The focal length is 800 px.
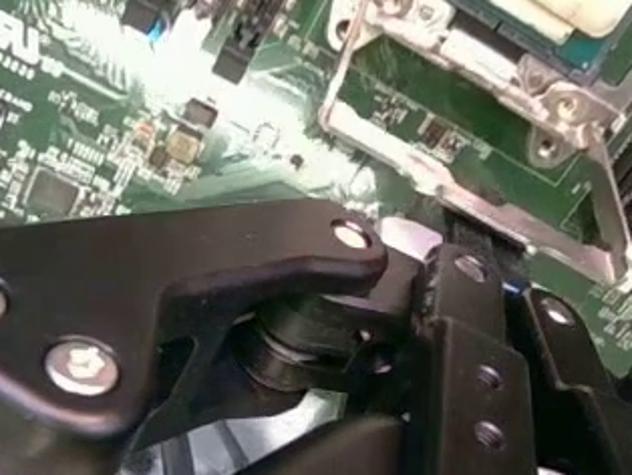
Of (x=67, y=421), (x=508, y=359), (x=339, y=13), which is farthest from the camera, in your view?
(x=339, y=13)

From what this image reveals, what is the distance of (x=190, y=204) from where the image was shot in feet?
0.688

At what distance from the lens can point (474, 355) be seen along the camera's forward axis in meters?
0.094

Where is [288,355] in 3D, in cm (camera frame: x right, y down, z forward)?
(-0.4, 1.6, 11.0)

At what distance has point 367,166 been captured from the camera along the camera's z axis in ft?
0.658

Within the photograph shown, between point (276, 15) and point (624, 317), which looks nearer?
point (276, 15)

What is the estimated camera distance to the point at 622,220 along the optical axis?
0.613ft

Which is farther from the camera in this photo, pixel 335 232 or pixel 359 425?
pixel 335 232

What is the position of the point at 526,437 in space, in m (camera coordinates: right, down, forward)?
(0.022, 0.021, 0.083)

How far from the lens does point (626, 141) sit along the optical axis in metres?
0.190

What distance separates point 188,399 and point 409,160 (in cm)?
10.4

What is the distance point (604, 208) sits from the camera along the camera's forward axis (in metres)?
0.192

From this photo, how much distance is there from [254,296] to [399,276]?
30 mm

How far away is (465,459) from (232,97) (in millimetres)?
137

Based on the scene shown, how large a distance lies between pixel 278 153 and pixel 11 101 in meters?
0.065

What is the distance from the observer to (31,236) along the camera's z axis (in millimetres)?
85

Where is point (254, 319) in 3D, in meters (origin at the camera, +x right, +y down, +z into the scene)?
(-0.008, 0.011, 0.111)

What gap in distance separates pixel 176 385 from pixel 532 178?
0.126m

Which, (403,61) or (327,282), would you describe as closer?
(327,282)

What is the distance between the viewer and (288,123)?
0.646 feet

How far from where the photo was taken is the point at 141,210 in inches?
8.33

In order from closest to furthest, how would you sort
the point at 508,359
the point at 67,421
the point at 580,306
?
the point at 67,421 < the point at 508,359 < the point at 580,306
